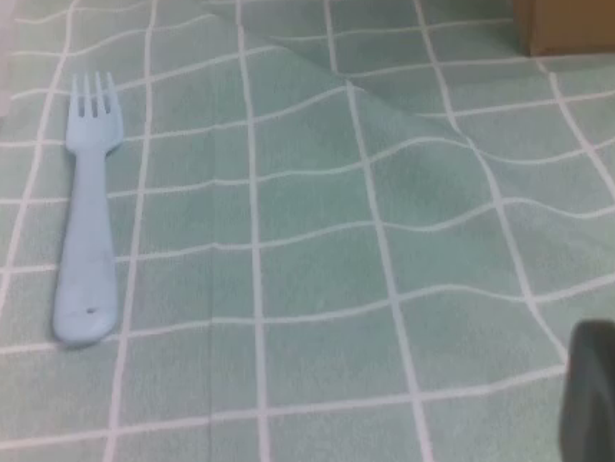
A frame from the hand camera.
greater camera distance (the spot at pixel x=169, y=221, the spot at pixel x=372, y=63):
The spot at pixel x=372, y=63
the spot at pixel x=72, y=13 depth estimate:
0.480m
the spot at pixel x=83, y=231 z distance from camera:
0.336m
